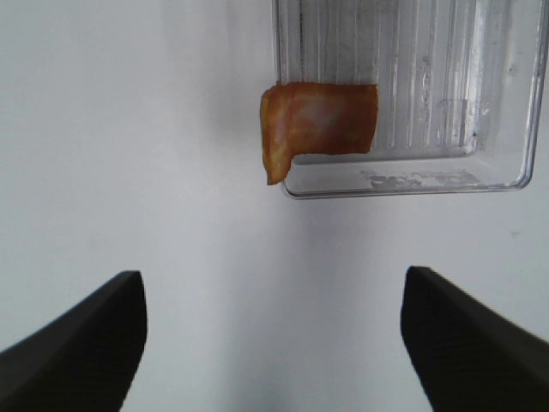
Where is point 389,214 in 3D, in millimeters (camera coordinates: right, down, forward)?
(77, 18, 282)

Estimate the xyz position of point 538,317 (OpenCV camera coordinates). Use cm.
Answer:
(19.0, 9.3, 30.5)

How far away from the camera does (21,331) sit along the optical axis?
0.979 ft

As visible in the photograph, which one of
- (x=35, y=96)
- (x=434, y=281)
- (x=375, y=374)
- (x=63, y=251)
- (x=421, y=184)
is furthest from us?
(x=375, y=374)

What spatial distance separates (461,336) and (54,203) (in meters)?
0.259

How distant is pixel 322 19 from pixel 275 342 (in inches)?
8.61

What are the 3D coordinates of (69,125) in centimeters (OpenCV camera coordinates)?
(-12.4, -3.8, 26.1)

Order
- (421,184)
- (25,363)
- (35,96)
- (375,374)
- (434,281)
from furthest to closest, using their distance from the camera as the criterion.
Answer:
(375,374) → (35,96) → (421,184) → (434,281) → (25,363)

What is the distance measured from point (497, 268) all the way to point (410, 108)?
130 mm

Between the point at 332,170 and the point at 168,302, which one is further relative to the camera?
the point at 168,302

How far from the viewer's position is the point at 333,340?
306mm

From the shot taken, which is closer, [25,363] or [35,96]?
[25,363]

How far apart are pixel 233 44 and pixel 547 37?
18.7cm

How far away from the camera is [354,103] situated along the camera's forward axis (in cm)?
25.6

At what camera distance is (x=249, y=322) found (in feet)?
0.987

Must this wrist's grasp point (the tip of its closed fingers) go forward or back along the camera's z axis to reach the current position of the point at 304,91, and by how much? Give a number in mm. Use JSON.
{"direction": "forward", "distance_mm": 130}

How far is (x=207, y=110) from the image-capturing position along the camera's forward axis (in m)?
0.261

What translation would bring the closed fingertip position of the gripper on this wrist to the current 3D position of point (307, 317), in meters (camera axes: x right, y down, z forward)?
(0.025, 0.060, 0.180)

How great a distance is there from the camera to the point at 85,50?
250 mm

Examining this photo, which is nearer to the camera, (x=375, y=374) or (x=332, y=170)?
(x=332, y=170)

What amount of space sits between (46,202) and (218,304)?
131 mm

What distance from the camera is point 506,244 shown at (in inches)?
11.41

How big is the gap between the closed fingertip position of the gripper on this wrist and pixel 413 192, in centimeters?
13.8

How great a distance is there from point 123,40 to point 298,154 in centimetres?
12.3

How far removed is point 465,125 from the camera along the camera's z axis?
0.267m

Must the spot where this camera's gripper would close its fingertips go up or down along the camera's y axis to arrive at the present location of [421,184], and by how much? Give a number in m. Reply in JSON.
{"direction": "up", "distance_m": 0.033}

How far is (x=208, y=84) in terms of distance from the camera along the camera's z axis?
25.7 cm
